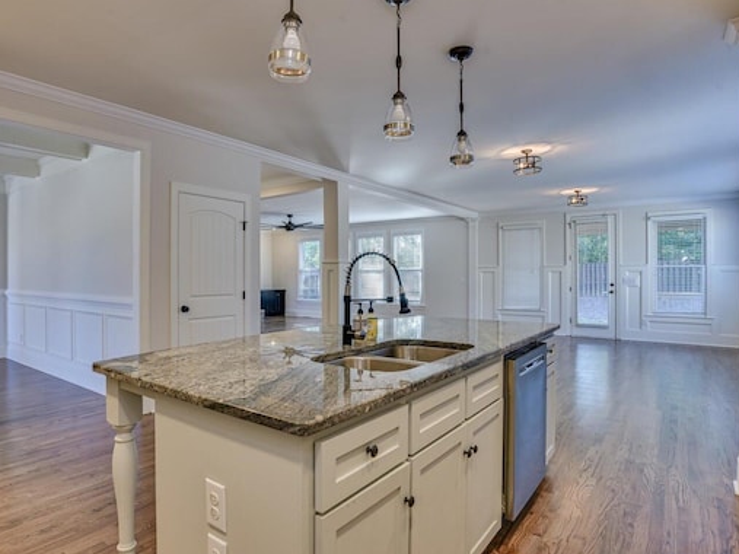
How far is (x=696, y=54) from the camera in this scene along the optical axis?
2.86 meters

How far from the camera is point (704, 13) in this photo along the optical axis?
2.41m

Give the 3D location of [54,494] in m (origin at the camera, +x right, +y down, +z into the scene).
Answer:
(-1.73, 1.20, 2.39)

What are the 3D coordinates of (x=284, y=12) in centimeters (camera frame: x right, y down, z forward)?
(-42, -129, 225)

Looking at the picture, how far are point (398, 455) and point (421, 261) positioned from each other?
30.5ft

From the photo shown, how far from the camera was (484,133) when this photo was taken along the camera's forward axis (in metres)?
4.26

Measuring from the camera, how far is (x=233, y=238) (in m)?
4.40

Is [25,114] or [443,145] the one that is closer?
[25,114]

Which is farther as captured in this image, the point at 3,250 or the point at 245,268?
the point at 3,250

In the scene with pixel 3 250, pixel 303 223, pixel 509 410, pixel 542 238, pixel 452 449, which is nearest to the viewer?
pixel 452 449

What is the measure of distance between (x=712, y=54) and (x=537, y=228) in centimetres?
667

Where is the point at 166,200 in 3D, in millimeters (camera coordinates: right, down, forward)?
(-1726, -649, 3809)

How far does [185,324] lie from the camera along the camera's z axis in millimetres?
3956

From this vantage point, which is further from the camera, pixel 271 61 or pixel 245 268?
pixel 245 268

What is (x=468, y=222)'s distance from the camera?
9922 mm

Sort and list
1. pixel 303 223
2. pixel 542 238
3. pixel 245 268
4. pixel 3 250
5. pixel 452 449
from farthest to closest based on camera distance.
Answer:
pixel 303 223, pixel 542 238, pixel 3 250, pixel 245 268, pixel 452 449

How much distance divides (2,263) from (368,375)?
6.84m

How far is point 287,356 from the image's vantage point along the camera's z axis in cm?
181

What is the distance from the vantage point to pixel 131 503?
1.60 m

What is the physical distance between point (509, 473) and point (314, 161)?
383 centimetres

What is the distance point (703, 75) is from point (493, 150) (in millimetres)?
1940

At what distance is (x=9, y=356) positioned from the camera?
19.5ft

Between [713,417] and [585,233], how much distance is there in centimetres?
552
